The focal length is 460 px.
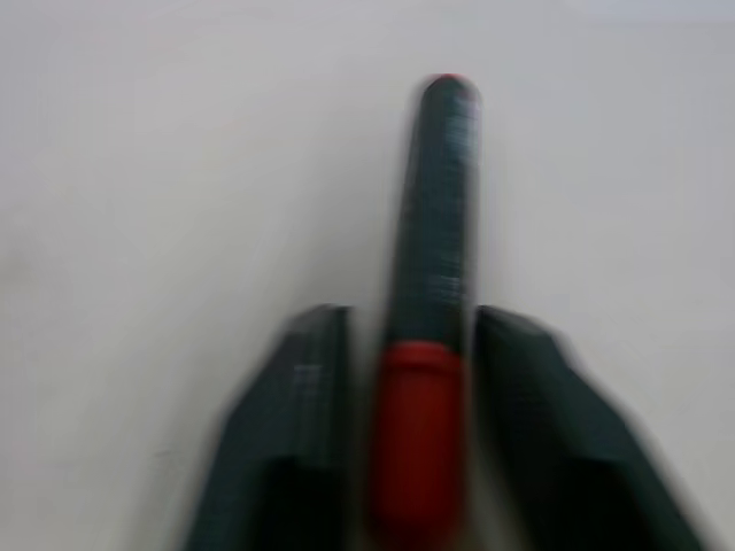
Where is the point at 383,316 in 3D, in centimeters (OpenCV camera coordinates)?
(0.4, 0.9, 9.9)

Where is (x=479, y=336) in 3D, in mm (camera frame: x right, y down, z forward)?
(22, 12, 88)

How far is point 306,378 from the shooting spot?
0.067 metres

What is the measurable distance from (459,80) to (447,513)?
0.327ft

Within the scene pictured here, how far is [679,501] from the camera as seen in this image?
0.059 metres

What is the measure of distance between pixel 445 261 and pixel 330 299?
0.096ft

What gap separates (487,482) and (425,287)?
0.039m

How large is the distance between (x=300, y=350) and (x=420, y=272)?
31 mm

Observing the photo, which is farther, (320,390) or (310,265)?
(310,265)

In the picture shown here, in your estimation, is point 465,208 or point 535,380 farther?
point 465,208

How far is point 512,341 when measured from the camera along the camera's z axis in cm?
7.7

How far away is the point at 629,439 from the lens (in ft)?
0.207

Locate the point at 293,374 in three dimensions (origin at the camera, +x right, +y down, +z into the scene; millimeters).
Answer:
(-10, 15, 68)

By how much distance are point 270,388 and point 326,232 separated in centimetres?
5.4

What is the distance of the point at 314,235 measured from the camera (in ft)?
0.370

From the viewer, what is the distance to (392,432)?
0.247 feet

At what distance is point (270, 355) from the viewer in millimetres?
73

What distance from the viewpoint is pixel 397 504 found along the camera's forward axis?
7.0cm

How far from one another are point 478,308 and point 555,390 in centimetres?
2.7

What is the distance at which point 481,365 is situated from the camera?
8.7 centimetres
